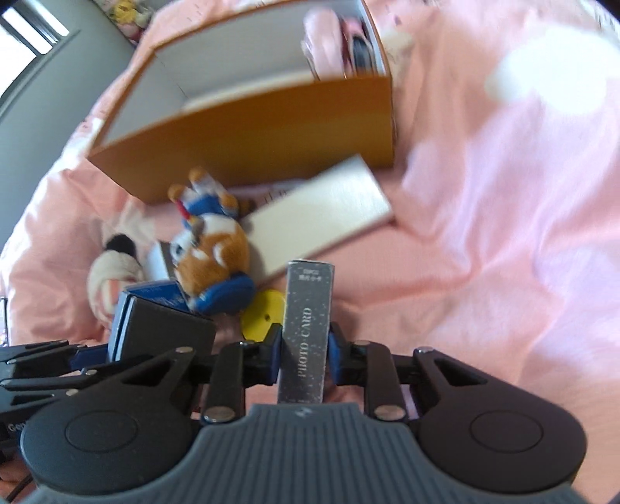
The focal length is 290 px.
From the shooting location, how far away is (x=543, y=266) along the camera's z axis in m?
0.144

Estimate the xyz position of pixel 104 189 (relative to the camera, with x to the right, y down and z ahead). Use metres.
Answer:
(-0.294, -0.109, 0.343)

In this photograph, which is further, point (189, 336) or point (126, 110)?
point (126, 110)

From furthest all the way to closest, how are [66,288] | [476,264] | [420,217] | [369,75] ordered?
[66,288], [420,217], [476,264], [369,75]

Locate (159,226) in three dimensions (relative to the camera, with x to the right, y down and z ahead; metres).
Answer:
(-0.170, -0.043, 0.308)

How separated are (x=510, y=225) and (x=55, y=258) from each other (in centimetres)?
47.8

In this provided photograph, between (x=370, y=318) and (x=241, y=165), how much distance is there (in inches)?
6.93

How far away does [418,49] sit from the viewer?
0.254 metres

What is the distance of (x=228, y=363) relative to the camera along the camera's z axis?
83mm

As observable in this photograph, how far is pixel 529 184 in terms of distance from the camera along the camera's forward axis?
16.3 cm

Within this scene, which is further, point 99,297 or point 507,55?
point 99,297

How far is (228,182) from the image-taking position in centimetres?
28.3

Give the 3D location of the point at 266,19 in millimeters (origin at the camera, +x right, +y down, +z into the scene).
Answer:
(-50, -314, 275)

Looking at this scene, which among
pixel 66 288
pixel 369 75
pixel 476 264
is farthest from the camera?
pixel 66 288

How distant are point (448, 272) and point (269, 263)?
145 mm

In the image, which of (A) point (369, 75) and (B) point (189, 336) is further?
(B) point (189, 336)

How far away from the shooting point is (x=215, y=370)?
0.253ft

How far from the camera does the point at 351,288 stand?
22.6 cm

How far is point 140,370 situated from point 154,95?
0.412 metres

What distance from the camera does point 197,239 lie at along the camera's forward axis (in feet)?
0.698

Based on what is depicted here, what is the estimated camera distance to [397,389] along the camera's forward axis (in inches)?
2.64

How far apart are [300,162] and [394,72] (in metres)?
0.173

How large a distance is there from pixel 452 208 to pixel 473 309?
0.300 ft
